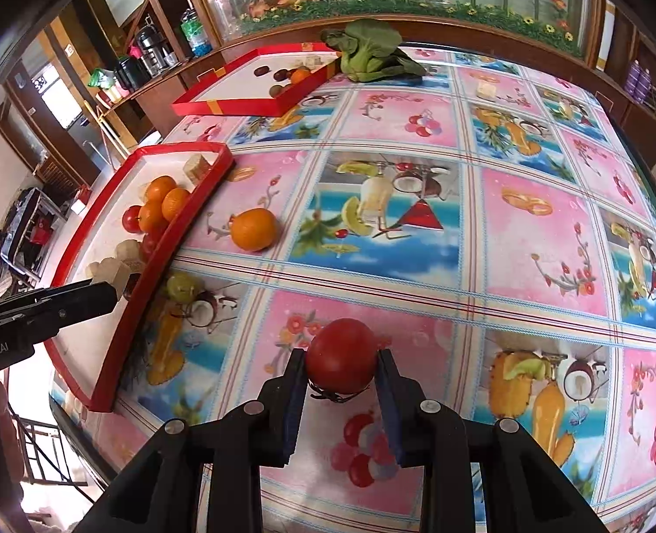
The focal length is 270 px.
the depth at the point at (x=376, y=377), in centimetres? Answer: 10.4 centimetres
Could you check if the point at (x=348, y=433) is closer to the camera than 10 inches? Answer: yes
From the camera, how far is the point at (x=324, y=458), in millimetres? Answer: 129 millimetres
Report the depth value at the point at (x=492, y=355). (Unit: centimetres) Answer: 13.9 centimetres
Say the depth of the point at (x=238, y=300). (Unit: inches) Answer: 7.6 inches
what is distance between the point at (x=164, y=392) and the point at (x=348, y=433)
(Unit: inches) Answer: 5.7 inches
